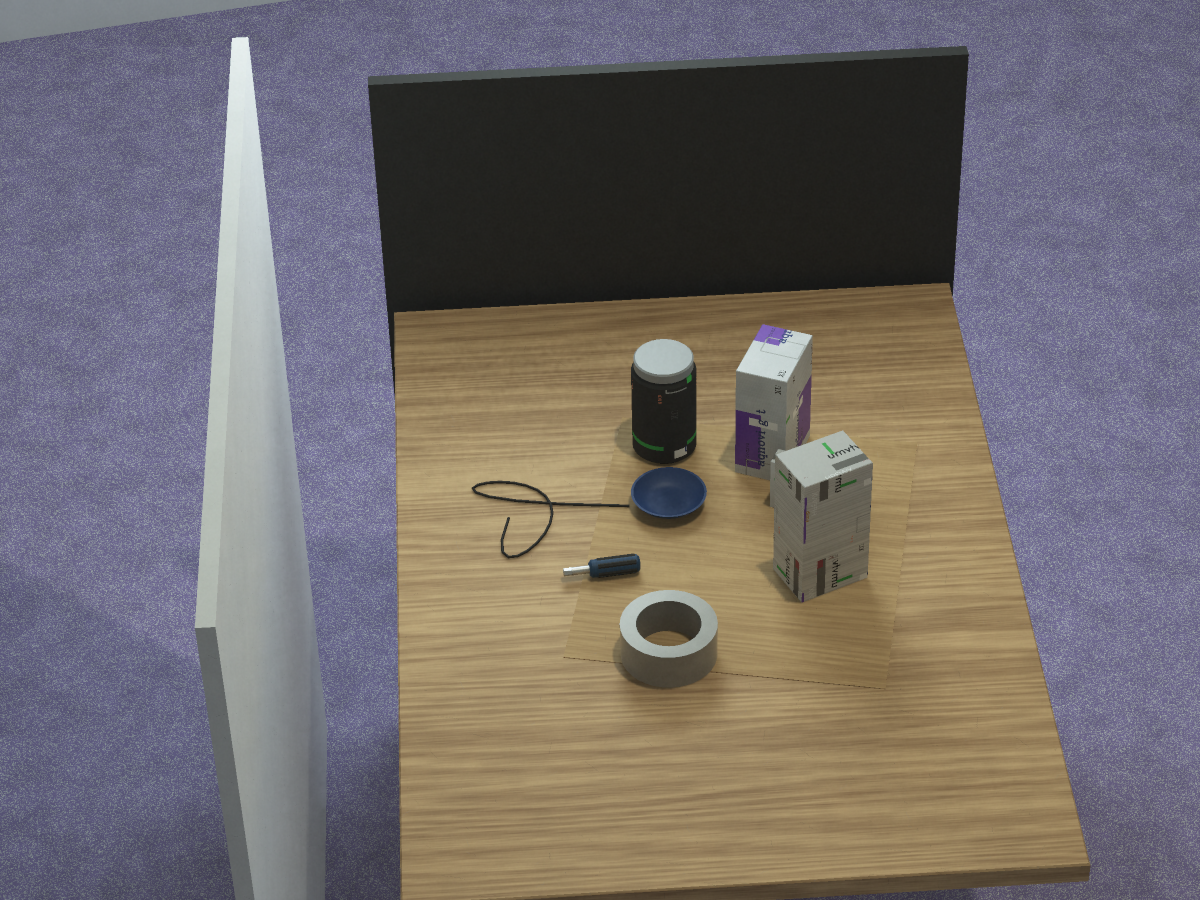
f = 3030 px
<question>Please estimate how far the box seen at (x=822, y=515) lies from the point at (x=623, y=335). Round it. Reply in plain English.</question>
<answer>It's about 0.6 m.</answer>
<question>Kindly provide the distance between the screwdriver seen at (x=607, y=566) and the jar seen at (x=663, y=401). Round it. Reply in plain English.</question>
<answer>I'd say 0.2 m.</answer>
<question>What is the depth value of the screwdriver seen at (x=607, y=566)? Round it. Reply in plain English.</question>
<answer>Looks like 3.6 m.</answer>
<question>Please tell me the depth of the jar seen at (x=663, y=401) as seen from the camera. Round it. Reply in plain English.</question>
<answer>3.7 m from the camera.</answer>
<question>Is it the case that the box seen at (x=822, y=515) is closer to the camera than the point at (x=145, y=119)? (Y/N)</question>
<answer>Y</answer>
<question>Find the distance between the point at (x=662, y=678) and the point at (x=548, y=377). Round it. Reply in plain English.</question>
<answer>Straight line: 0.6 m.</answer>
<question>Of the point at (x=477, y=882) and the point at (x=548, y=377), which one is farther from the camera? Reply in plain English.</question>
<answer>The point at (x=548, y=377) sits farther back.</answer>
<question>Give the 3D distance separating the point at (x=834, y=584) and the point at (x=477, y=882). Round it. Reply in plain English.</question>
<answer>Straight line: 0.6 m.</answer>
